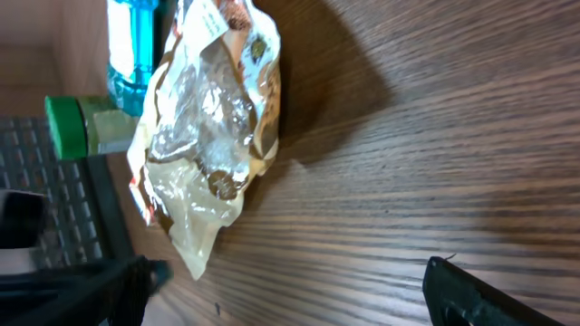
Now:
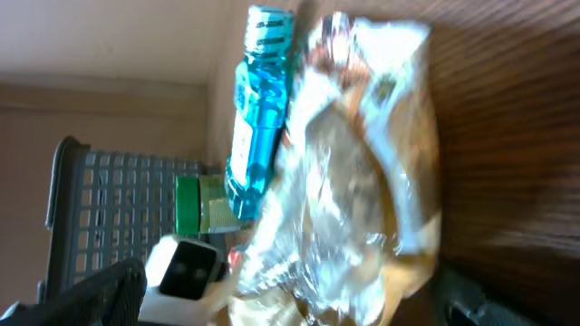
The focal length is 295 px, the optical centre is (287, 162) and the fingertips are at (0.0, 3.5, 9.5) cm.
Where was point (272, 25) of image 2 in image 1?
out of view
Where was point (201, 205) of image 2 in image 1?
[86, 123]
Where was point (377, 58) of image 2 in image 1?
out of view
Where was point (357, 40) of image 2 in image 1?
out of view
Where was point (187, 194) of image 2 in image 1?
[66, 110]
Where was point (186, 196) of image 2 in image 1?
[66, 112]
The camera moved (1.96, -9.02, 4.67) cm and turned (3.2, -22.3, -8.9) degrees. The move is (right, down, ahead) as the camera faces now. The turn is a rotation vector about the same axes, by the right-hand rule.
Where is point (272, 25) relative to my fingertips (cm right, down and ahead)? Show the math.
Match in image 1: out of view, so can't triangulate
Estimated depth ≈ 19.7 cm
Right of the camera = (x - centre x) × depth / focal length = (272 - 287) × 19.7 / 295 = -1.0 cm
Down from the camera = (y - centre y) × depth / focal length = (25 - 162) × 19.7 / 295 = -9.1 cm
From the fingertips = (right, down, depth) - fingertips = (-1.0, -9.1, 19.7) - (0.0, 3.5, 9.5) = (-1.0, -12.6, 10.2) cm
Is that point where the fingertips would close? no
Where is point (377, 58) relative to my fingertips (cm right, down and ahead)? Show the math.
Match in image 1: out of view, so can't triangulate
Estimated depth ≈ 10.7 cm
Right of the camera = (x - centre x) × depth / focal length = (377 - 287) × 10.7 / 295 = 3.3 cm
Down from the camera = (y - centre y) × depth / focal length = (58 - 162) × 10.7 / 295 = -3.8 cm
From the fingertips = (right, down, depth) - fingertips = (3.3, -3.8, 10.7) - (0.0, 3.5, 9.5) = (3.3, -7.3, 1.2) cm
Is that point where the fingertips would close? no
